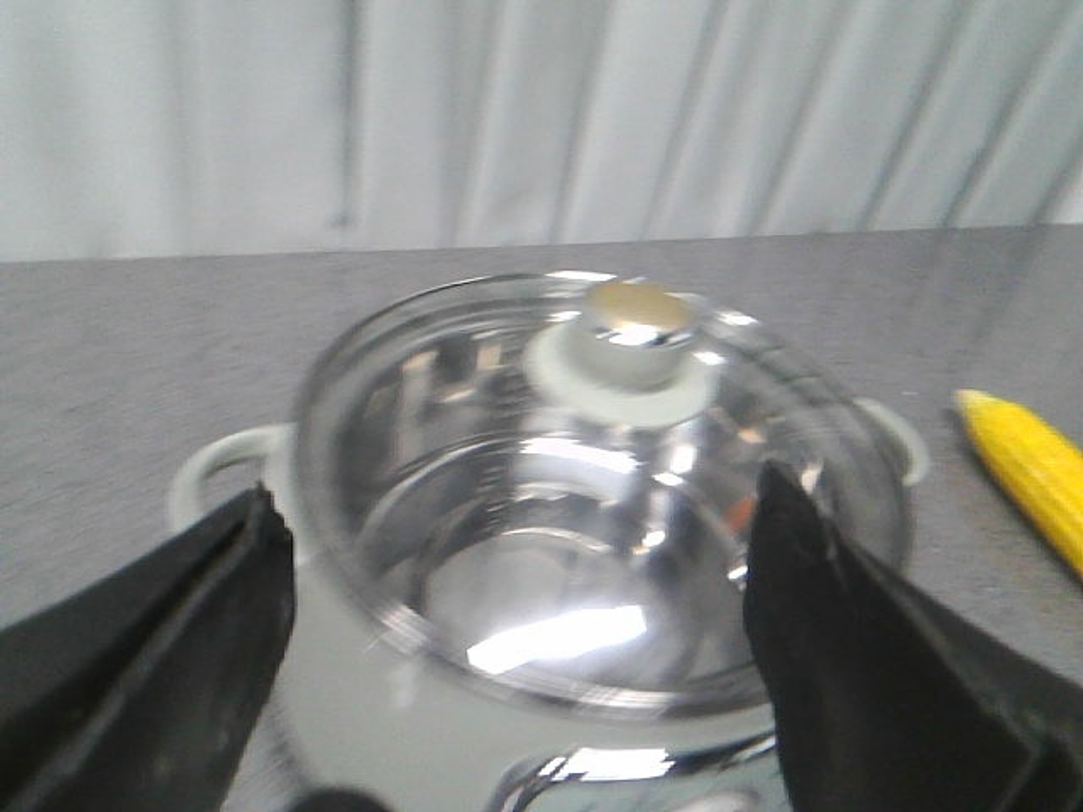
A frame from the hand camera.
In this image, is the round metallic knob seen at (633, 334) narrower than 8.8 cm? yes
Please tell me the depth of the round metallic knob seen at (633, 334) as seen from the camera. Maybe 28.4 cm.
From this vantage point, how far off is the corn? 51.8 cm.
